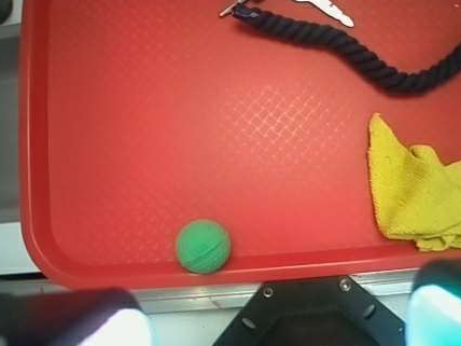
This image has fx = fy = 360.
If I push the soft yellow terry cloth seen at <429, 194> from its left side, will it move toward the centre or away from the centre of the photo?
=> Away from the centre
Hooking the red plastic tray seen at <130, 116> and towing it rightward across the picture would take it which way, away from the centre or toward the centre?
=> Toward the centre
